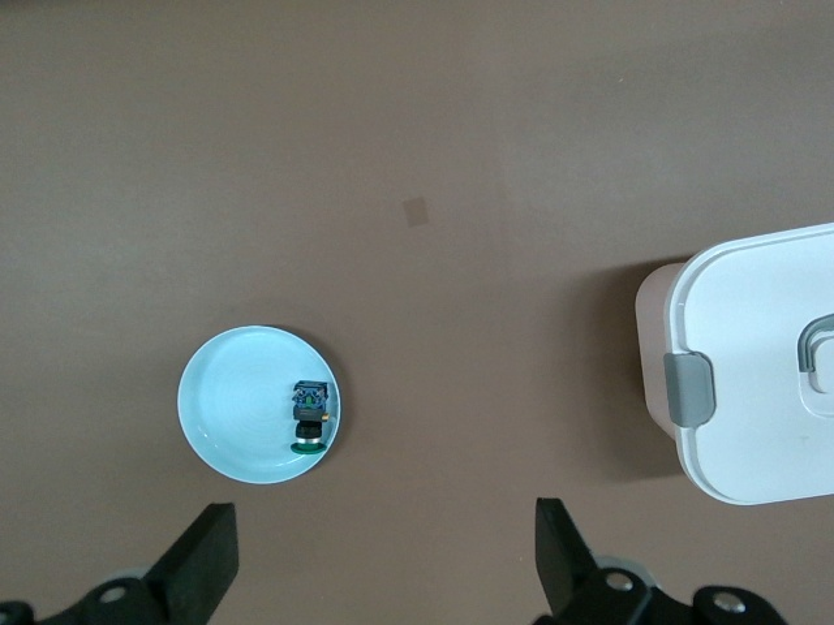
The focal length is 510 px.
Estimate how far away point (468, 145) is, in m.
0.550
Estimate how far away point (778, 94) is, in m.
0.543
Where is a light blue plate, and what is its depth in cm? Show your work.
Pixel: (239, 380)
Edges: (259, 326), (259, 483)
Apparent span = 483 - 326 = 157 px
Physical span ~ 18.3 cm
Depth = focal length * physical span / apparent span = 510 * 18.3 / 157 = 59.4 cm
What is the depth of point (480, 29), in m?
0.535
